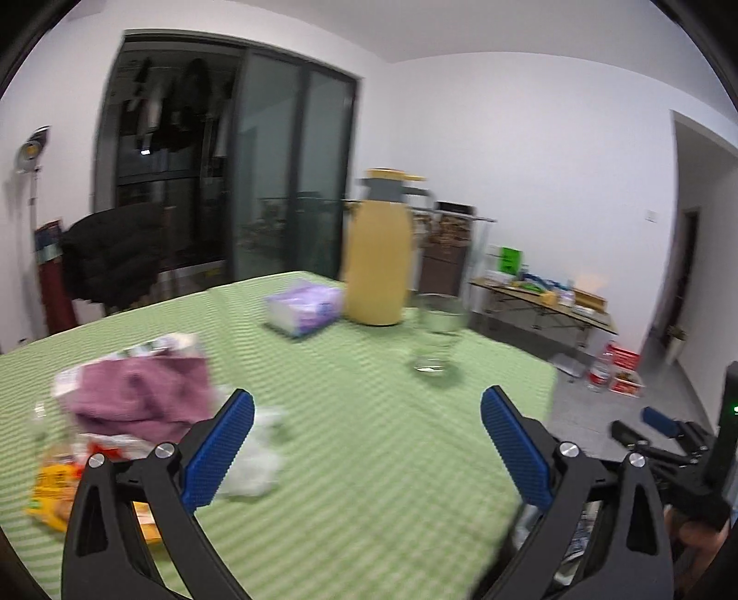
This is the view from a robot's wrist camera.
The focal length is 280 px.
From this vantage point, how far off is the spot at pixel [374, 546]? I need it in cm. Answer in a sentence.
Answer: From where the picture was taken, the spot at pixel [374, 546] is about 18 cm away.
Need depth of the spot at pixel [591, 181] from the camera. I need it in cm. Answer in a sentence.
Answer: The picture puts the spot at pixel [591, 181] at a depth of 152 cm.
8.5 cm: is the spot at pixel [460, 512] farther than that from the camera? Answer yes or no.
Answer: Yes
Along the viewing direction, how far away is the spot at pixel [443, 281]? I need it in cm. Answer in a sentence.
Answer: The distance from the camera to the spot at pixel [443, 281] comes out to 231 cm.
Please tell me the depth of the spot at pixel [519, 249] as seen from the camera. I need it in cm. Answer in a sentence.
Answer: The spot at pixel [519, 249] has a depth from the camera of 209 cm.
